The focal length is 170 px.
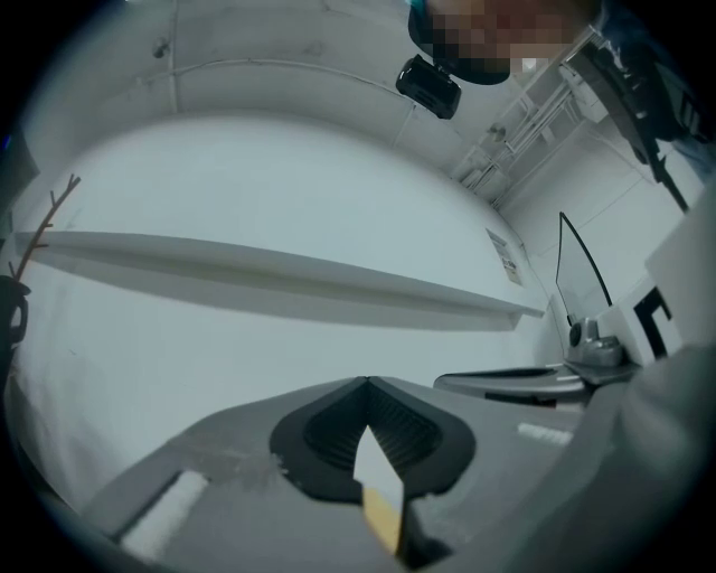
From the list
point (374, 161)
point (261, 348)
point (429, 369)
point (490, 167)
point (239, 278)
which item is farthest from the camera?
point (490, 167)

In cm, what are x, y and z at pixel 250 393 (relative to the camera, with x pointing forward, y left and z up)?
(39.1, 31.8, -30.8)

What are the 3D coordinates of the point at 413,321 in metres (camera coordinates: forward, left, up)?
(0.697, -0.229, -0.147)

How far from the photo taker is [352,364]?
538 millimetres

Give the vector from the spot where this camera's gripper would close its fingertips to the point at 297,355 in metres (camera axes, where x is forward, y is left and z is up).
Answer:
(0.378, 0.204, -0.159)

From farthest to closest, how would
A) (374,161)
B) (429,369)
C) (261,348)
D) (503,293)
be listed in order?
(374,161) > (503,293) > (429,369) > (261,348)

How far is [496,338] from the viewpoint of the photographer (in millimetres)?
871

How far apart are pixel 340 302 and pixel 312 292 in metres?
0.108

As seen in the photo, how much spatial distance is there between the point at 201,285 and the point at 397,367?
75.8cm

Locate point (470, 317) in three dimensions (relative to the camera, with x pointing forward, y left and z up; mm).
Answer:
(850, -626, -169)

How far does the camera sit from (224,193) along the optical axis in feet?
1.540

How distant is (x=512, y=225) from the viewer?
1.589 meters

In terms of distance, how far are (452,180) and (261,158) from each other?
1754 millimetres

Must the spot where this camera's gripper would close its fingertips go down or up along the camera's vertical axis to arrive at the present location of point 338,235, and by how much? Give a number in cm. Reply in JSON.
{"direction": "up", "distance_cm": 22.9}

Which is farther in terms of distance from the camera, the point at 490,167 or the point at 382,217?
the point at 490,167

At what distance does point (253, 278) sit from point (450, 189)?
5.313ft

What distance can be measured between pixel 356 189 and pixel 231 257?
23.47 inches

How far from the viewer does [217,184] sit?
474 mm

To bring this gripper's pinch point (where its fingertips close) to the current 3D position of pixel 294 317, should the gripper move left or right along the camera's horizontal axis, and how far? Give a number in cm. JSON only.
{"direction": "left", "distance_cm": 22.4}

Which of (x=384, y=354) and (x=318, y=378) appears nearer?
(x=318, y=378)

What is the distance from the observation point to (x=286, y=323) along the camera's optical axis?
20.38 inches

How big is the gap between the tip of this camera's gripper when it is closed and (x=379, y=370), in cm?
51.2

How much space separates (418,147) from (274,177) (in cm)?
150.5

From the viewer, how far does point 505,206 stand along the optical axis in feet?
5.369

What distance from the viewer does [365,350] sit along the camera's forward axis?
0.572m

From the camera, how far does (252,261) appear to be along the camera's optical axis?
483 millimetres

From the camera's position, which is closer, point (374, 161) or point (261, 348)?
point (261, 348)
